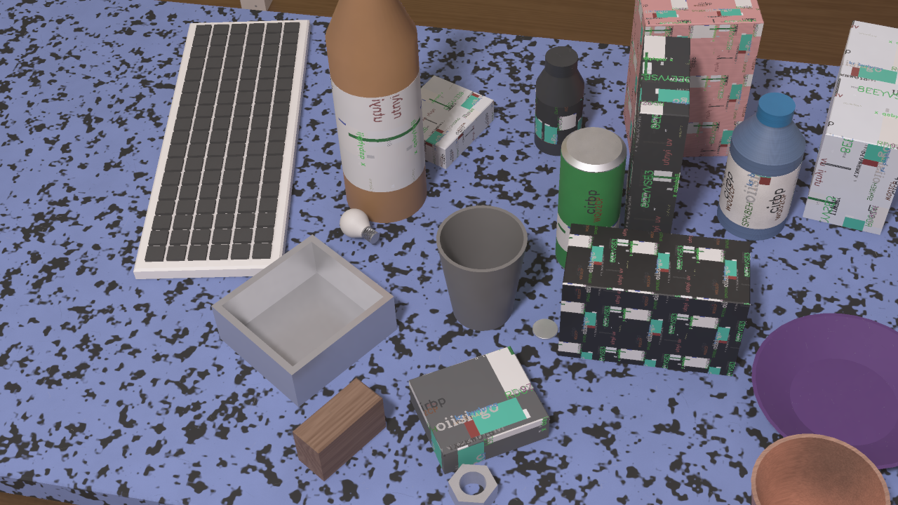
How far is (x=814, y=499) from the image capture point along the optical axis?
2.823ft

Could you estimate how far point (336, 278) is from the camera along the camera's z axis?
1.019 meters

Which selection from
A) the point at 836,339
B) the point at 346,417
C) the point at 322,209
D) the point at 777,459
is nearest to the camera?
the point at 777,459

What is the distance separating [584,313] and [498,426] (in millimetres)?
114

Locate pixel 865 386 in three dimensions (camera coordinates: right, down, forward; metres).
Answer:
(0.333, 0.107, 0.943)

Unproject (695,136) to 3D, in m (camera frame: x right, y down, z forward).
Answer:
(0.233, -0.109, 1.113)

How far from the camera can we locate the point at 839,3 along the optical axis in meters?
2.512

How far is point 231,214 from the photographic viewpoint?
3.528 feet

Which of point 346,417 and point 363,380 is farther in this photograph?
point 363,380

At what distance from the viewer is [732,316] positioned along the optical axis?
2.966 feet

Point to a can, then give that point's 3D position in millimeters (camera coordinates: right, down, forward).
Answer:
(589, 182), at (113, -56, 946)

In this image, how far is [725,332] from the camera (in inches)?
36.17

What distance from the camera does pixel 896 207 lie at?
1.080 m

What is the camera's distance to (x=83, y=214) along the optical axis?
1105mm

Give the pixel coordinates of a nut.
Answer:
(473, 477)

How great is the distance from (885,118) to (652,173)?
218mm

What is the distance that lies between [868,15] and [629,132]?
5.154 ft

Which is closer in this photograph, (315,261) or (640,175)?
(640,175)

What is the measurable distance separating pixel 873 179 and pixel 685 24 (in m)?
0.210
